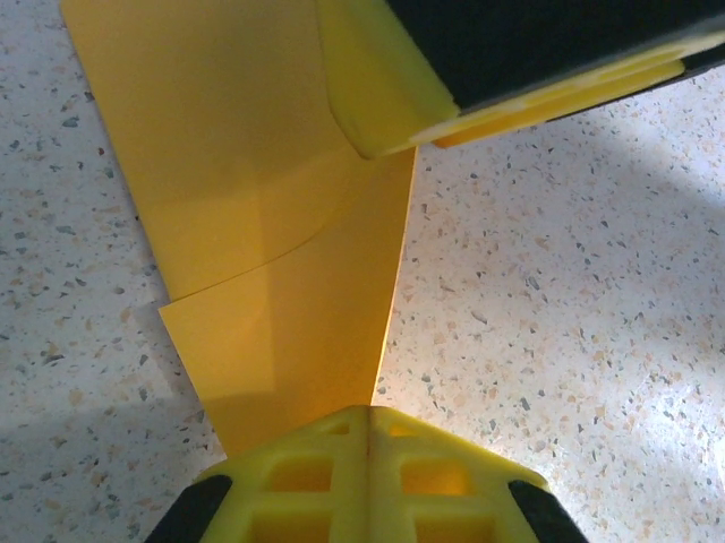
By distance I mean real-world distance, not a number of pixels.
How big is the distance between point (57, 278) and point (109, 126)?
4.6 cm

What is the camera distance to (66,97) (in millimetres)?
124

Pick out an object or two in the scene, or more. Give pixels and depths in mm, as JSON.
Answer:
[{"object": "paper", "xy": [284, 226], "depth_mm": 127}]

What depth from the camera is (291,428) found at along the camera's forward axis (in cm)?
10.9

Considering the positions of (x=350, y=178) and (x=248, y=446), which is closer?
(x=248, y=446)

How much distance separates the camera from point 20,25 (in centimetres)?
12.7

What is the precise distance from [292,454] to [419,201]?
0.10 meters

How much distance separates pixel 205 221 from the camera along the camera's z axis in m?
0.12

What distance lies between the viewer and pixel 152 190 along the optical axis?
0.398 ft

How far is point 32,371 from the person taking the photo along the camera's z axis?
0.332 feet

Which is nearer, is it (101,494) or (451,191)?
(101,494)

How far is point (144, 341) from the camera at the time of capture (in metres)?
0.11

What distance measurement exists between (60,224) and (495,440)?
13.4 centimetres

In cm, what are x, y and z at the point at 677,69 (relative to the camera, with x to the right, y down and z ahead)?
(6.7, -4.3, 9.3)

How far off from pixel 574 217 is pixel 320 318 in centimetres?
11.0

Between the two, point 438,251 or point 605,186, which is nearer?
point 438,251

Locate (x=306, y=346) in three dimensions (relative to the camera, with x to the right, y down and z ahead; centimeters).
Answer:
(-1.5, 2.0, 11.7)

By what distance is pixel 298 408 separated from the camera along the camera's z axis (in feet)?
0.36
